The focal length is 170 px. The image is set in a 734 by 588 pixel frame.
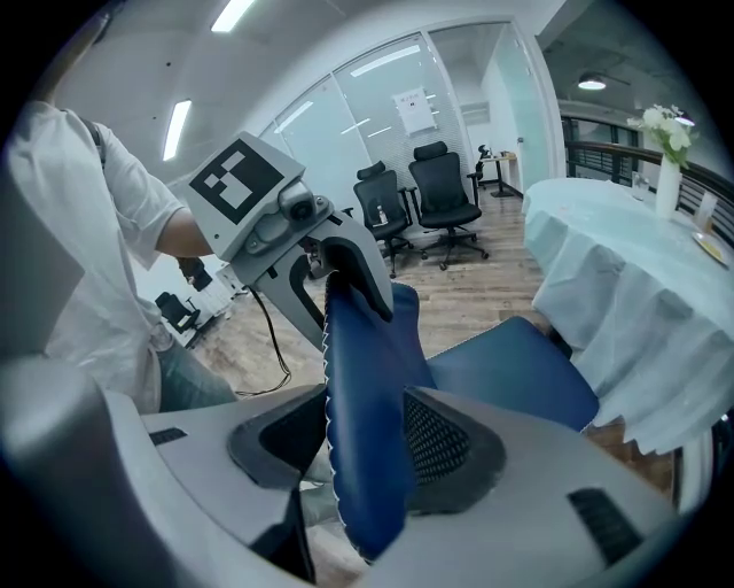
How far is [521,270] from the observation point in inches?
44.06

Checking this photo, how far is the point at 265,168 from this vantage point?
0.327 ft

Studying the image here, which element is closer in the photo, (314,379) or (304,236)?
(304,236)

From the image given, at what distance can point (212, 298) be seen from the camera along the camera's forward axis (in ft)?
9.791

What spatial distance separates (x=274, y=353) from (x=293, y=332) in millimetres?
268

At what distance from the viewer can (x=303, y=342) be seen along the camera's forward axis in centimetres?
146.3

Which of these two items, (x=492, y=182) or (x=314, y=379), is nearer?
(x=314, y=379)

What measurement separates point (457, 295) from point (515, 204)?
7.909ft

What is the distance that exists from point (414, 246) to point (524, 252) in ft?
3.888

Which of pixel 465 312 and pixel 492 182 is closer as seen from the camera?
pixel 465 312

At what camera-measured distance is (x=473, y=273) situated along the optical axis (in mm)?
1312

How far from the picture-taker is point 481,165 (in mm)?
2824

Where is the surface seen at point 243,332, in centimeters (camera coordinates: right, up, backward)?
(-166.7, -43.9, -202.5)

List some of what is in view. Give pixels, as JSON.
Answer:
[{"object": "backrest", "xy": [367, 380]}]

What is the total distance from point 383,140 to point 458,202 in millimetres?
1090

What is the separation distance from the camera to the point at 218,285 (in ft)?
9.918

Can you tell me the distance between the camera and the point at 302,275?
0.161 m

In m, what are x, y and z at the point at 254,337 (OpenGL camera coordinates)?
(-1.347, -0.442, -1.821)
